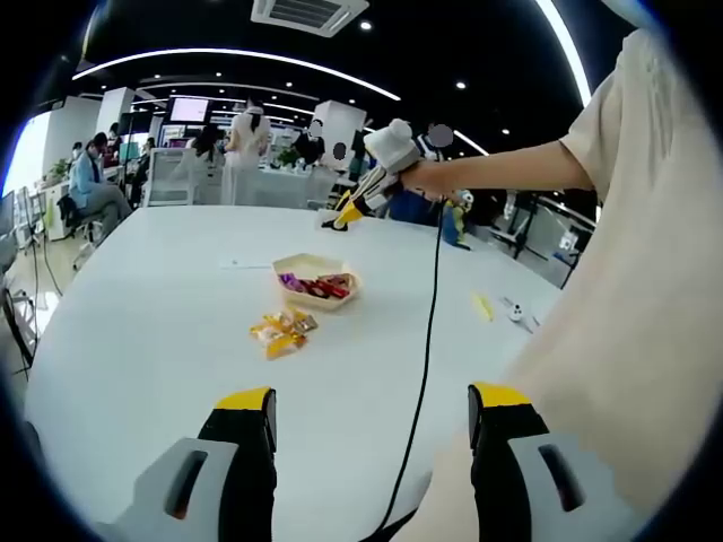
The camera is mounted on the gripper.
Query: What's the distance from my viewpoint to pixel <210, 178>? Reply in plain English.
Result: 194.3cm or so.
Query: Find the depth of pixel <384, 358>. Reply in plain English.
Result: Close to 39.7cm.
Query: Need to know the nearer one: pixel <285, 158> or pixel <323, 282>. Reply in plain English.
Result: I'd say pixel <323, 282>.
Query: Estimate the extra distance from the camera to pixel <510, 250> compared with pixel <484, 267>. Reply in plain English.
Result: Depth difference is 102.5cm.
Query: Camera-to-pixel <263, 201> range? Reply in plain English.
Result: Estimated at 116.1cm.
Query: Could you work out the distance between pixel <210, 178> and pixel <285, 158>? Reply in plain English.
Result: That's roughly 116.9cm.
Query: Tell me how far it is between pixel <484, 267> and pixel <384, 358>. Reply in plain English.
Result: ~92.5cm
